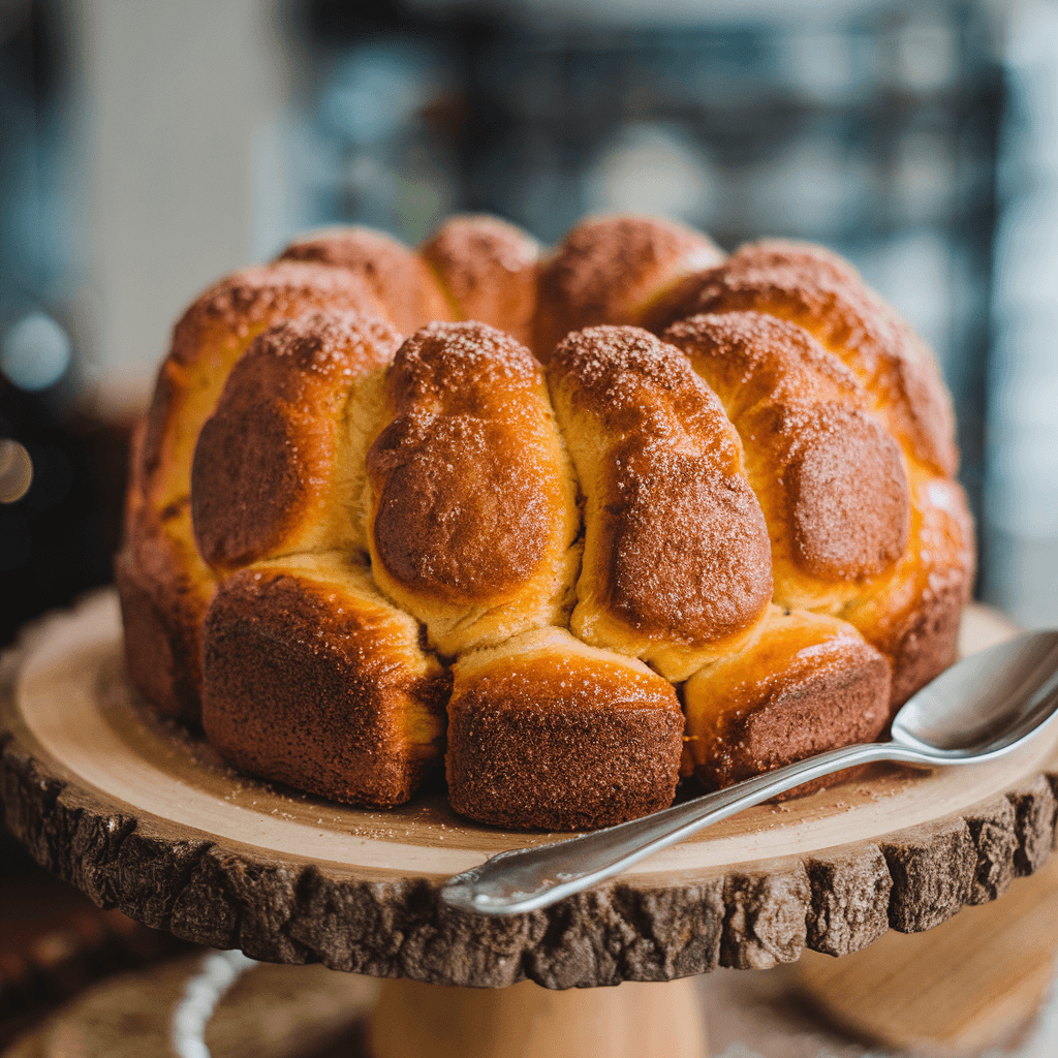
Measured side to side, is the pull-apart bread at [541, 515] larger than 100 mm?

yes

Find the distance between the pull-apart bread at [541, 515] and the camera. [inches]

16.5 in

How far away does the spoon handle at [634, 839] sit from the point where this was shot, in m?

0.381 m

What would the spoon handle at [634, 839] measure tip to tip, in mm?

122 mm

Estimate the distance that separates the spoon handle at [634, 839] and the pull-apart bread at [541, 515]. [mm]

92 mm

